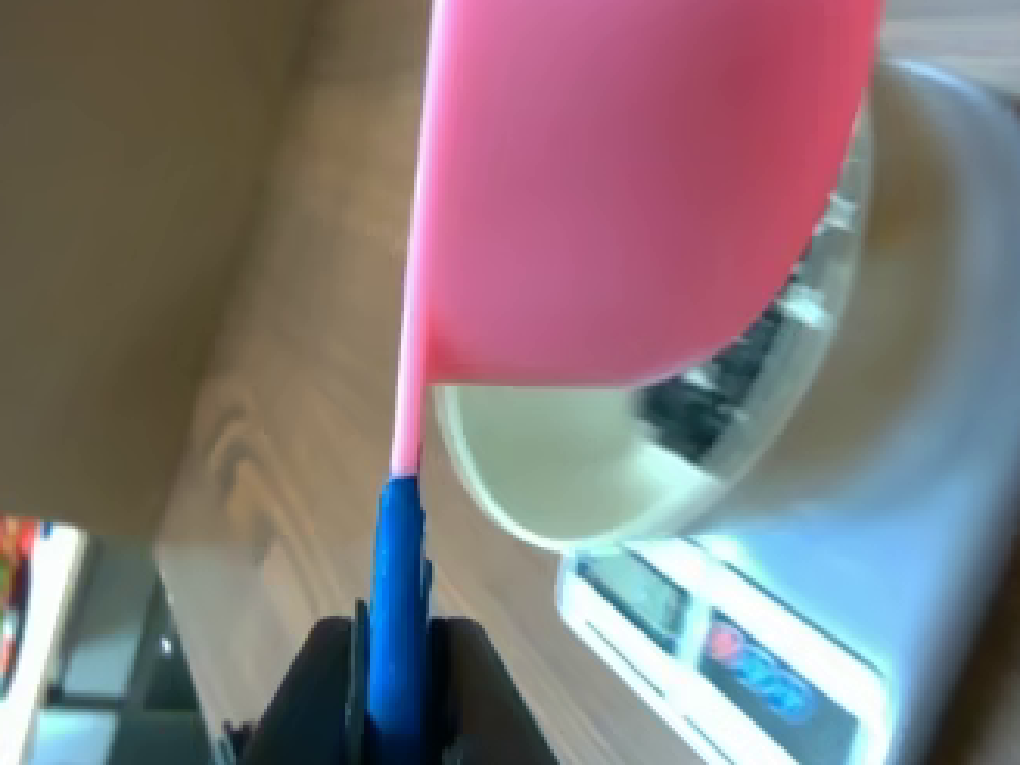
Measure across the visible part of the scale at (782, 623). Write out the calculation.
Real size ~ 21.3 cm
Opposite edges: (706, 761), (974, 85)
Size in pixels = sqrt((974 - 706)**2 + (761 - 85)**2) = 727 px
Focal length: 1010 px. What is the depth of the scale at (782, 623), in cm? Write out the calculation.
Distance = focal length * real size / size in pixels = 1010 * 21.3 / 727 = 29.6 cm
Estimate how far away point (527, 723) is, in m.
0.072
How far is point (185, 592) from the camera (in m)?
0.937
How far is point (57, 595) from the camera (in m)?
2.201
